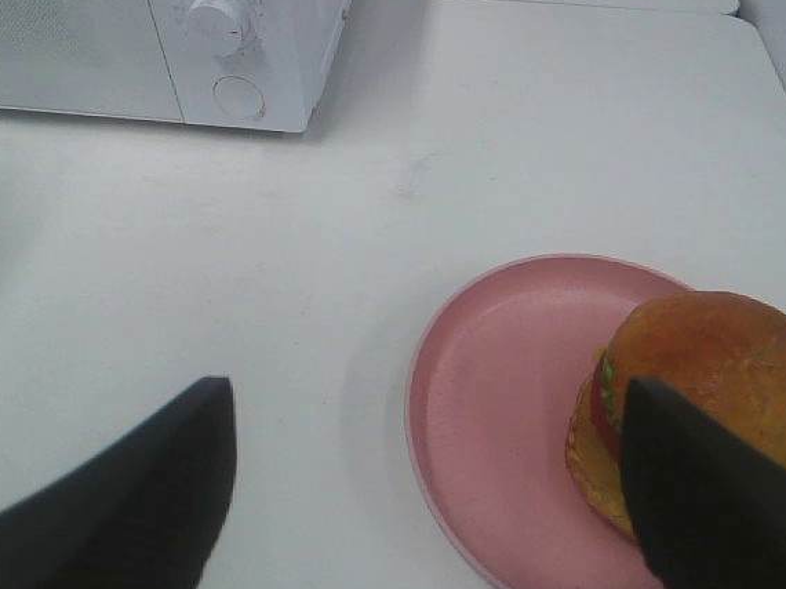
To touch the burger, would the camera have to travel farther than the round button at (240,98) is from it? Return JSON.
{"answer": "no"}

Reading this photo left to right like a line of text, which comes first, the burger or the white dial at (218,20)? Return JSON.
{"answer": "the white dial"}

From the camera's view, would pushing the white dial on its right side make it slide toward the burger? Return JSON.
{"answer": "no"}

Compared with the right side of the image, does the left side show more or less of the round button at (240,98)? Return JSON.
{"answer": "more"}

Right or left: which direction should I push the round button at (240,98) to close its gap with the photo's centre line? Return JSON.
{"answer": "right"}

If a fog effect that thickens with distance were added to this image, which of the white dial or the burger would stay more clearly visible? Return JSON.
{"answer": "the burger"}

